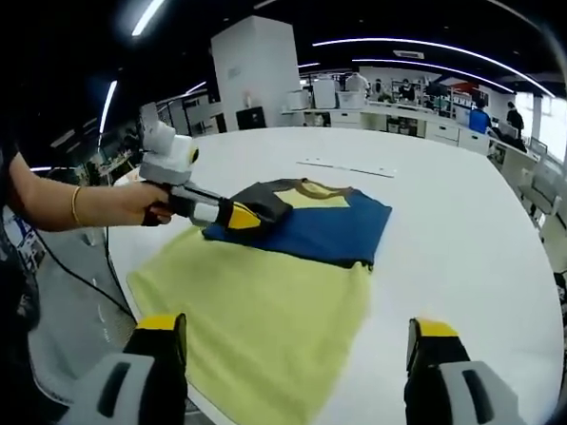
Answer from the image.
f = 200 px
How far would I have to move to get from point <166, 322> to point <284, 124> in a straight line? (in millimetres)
Estimated: 3045 millimetres.

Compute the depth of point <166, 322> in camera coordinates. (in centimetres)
Around 8.0 centimetres.

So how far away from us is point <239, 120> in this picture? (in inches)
I'd estimate 103.7 inches.

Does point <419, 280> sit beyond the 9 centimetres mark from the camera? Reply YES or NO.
YES

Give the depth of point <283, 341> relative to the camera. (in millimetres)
I'd estimate 178 millimetres.

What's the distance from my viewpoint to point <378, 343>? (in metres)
0.155 metres from the camera.

